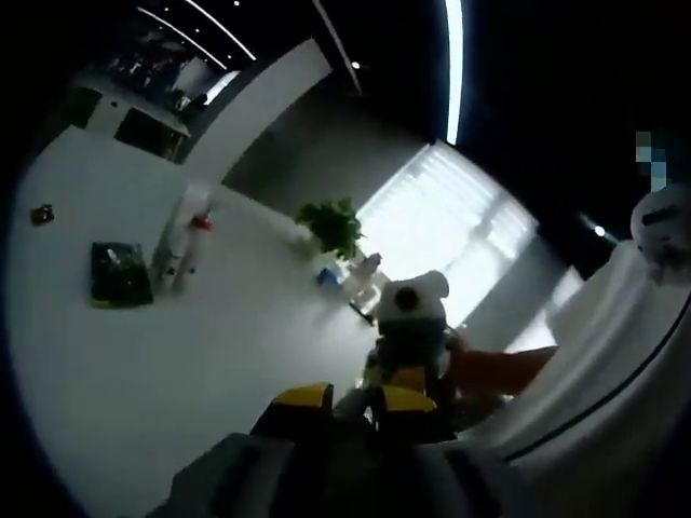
Hey, which is nearer the camera, the potted green plant at column 329, row 227 or the spot at pixel column 541, row 280?
the potted green plant at column 329, row 227

Which is nearer to the camera, would you say: the spot at pixel column 383, row 145 or the spot at pixel column 214, row 428?
the spot at pixel column 214, row 428

How far back from the lens is the spot at pixel column 543, row 289?
202 cm

Of the spot at pixel column 187, row 188 and the spot at pixel column 203, row 263, which sits deeper in the scene?
the spot at pixel column 203, row 263

What is the Euclidean distance between the potted green plant at column 329, row 227 and the spot at pixel column 541, row 280?
248 cm

Tell me how far into the scene the spot at pixel column 522, row 258 sits, measured from the camera.
210 cm

Distance of the spot at pixel column 383, row 145 relative to the spot at pixel column 522, row 258?
217 cm

